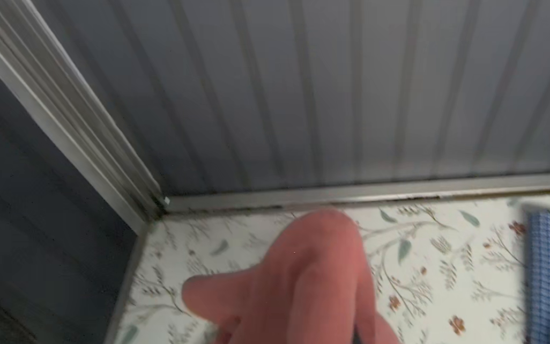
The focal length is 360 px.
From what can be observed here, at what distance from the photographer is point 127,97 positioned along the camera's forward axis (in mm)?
436

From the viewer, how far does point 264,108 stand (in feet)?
1.427

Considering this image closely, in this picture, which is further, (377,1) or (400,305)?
(400,305)

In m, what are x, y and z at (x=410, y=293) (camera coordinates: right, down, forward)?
(0.163, 0.131, 0.428)

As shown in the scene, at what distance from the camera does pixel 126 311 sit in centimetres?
49.0

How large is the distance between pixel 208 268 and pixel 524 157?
1.493 ft

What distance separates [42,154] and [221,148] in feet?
0.634

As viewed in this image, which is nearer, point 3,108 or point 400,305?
point 3,108

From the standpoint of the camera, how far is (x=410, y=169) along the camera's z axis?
0.510 m

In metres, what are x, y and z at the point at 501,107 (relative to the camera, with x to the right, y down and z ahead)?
(0.278, -0.073, 0.404)

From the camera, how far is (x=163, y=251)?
525 millimetres

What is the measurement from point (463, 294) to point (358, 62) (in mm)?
278

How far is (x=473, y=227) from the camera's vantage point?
0.452m

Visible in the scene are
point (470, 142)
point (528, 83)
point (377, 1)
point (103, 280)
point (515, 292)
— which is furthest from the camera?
point (103, 280)

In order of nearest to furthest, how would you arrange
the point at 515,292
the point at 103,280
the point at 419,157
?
1. the point at 515,292
2. the point at 419,157
3. the point at 103,280

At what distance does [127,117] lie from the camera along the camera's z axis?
1.518 ft

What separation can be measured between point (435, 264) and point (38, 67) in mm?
479

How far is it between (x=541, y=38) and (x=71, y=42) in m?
0.479

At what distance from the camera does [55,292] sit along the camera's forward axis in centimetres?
44.3

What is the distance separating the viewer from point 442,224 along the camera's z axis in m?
0.464

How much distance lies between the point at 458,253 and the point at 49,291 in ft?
1.523

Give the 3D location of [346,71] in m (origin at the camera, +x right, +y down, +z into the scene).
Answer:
(0.079, -0.104, 0.379)

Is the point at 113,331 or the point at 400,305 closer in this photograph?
the point at 400,305
